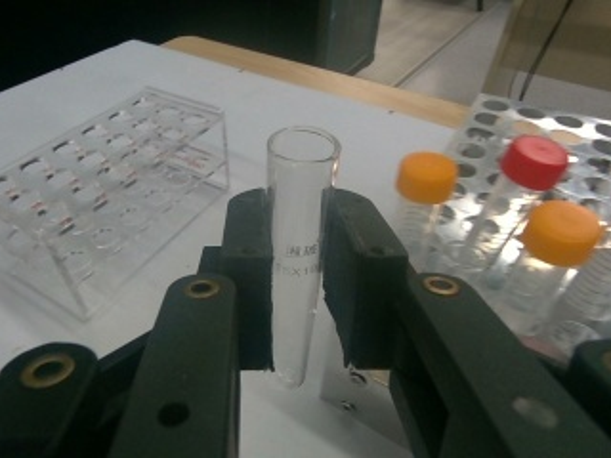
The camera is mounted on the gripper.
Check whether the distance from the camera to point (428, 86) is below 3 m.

yes

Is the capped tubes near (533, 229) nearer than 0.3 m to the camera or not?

yes

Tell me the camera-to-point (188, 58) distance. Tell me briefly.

In this image, the depth of point (188, 58) is roughly 0.539 m.

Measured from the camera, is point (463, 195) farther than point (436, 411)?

yes

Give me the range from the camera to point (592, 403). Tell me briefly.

The depth of point (592, 403) is 0.061 m.

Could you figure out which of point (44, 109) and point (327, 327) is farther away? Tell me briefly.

Of point (44, 109) and point (327, 327), the more distant from the viewpoint is point (44, 109).

